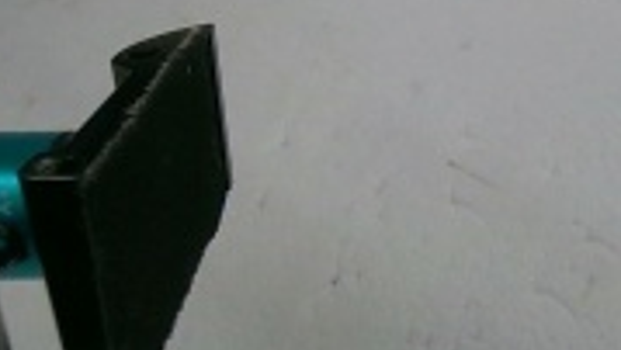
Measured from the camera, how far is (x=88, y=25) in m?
0.23

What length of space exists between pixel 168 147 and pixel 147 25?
0.14 meters

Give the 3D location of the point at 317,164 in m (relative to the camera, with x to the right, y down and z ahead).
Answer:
(0.002, -0.003, 0.190)

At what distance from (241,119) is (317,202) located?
0.109 ft

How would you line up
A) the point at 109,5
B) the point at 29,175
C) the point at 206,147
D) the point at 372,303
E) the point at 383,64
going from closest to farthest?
the point at 29,175, the point at 206,147, the point at 372,303, the point at 383,64, the point at 109,5

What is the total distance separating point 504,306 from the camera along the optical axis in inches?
6.43

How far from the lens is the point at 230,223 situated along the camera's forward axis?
0.18m

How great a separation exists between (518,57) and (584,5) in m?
0.03

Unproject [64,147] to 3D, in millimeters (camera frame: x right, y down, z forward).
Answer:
(-26, -3, 86)

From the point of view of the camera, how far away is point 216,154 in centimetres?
11.7

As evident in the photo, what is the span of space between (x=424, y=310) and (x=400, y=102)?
0.06 metres

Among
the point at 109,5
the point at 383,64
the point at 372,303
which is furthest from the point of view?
the point at 109,5

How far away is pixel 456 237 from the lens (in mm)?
175

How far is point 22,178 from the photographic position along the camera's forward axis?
0.260 ft

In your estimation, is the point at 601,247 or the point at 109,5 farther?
the point at 109,5

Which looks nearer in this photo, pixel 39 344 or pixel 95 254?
pixel 95 254

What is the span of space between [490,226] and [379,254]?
0.03 meters

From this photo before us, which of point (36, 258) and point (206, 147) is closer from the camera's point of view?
point (36, 258)

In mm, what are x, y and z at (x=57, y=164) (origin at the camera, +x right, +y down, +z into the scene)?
(-25, -1, 81)

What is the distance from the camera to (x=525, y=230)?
0.17 m

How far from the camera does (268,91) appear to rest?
0.674 feet

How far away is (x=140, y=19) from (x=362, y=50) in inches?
2.59

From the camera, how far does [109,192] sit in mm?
82
